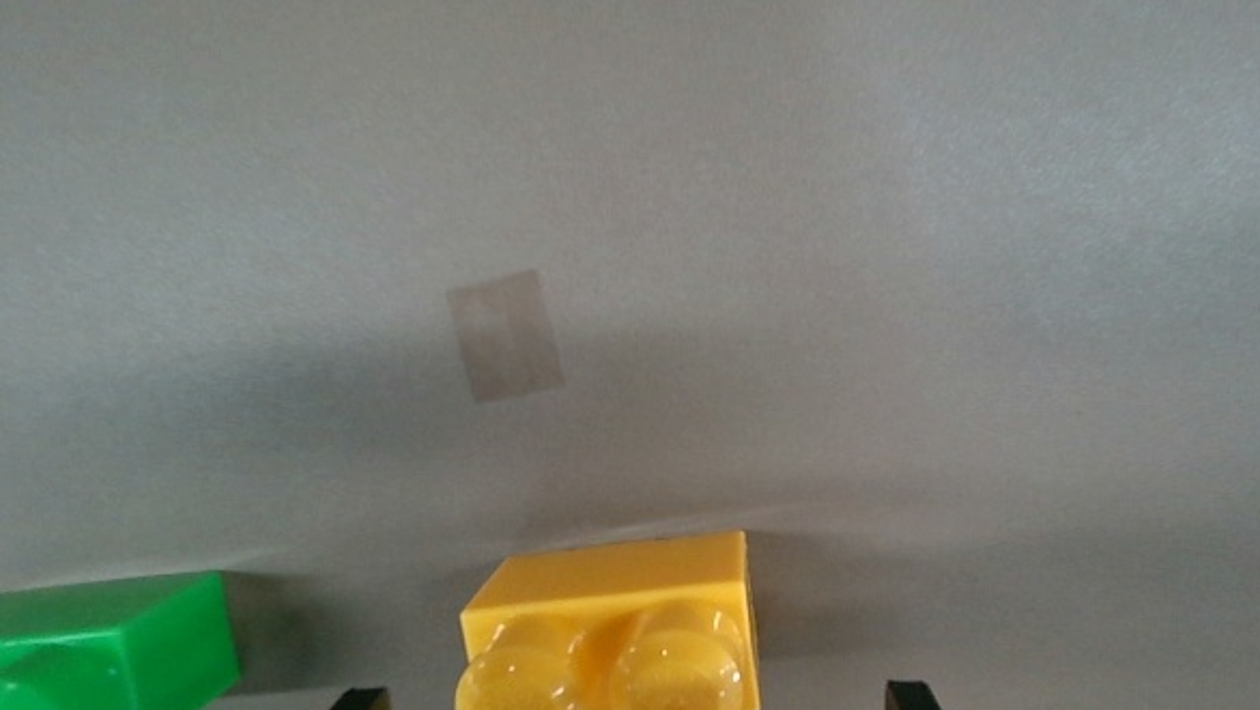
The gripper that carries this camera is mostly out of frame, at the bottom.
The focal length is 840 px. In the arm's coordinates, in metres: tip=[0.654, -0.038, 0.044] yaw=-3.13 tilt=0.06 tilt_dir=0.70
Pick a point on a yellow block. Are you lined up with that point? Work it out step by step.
Yellow block: pixel (613, 650)
Where the gripper would land: (642, 701)
Error right in the image ≈ -0.007 m
Error up in the image ≈ 0.003 m
Image right, in the arm's axes = (cos(yaw), sin(yaw)) = (cos(-3.13), sin(-3.13)) = (-1.000, -0.012)
Image up, in the arm's axes = (-sin(yaw), cos(yaw)) = (0.012, -1.000)
Move = error right × image right + error up × image up = -0.007 × (-1.000, -0.012) + 0.003 × (0.012, -1.000) = (0.007, -0.003) m
New position = tip + move = (0.654, -0.038) + (0.007, -0.003) = (0.661, -0.041) m
Length of the move = √(0.007² + (-0.003)²) = 0.008 m
Lined up (within 0.02 m)? 0.008 < 0.02, so yes
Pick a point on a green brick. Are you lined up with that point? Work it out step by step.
Green brick: pixel (99, 683)
Where the gripper would land: (642, 701)
Error right in the image ≈ -0.120 m
Error up in the image ≈ -0.002 m
Image right, in the arm's axes = (cos(yaw), sin(yaw)) = (cos(-3.13), sin(-3.13)) = (-1.000, -0.012)
Image up, in the arm's axes = (-sin(yaw), cos(yaw)) = (0.012, -1.000)
Move = error right × image right + error up × image up = -0.120 × (-1.000, -0.012) + (-0.002) × (0.012, -1.000) = (0.120, 0.003) m
New position = tip + move = (0.654, -0.038) + (0.120, 0.003) = (0.774, -0.035) m
Length of the move = √(0.120² + 0.003²) = 0.120 m
Lined up (within 0.02 m)? 0.120 ≥ 0.02, so no
